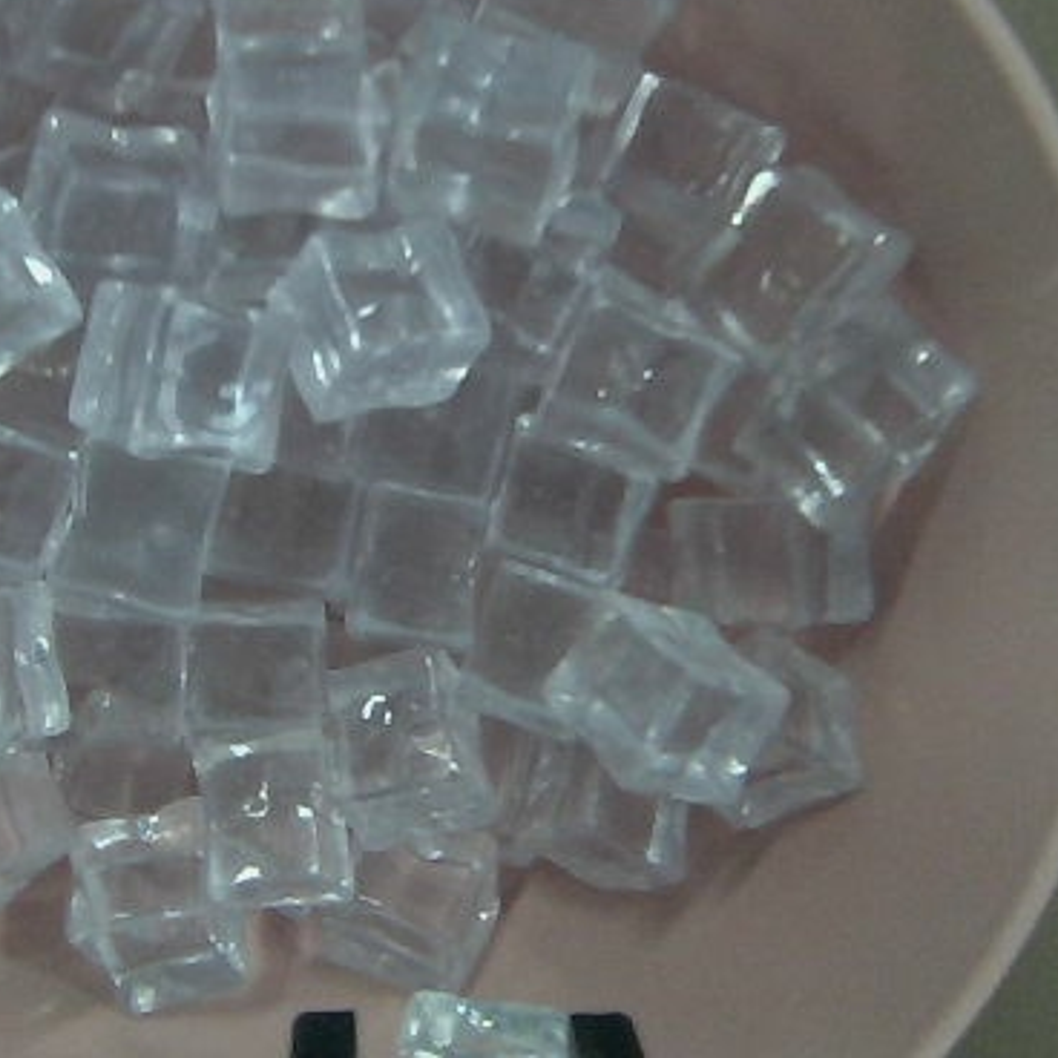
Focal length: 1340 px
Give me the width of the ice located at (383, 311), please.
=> 2.7 cm
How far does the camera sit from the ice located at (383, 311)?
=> 18.9 cm
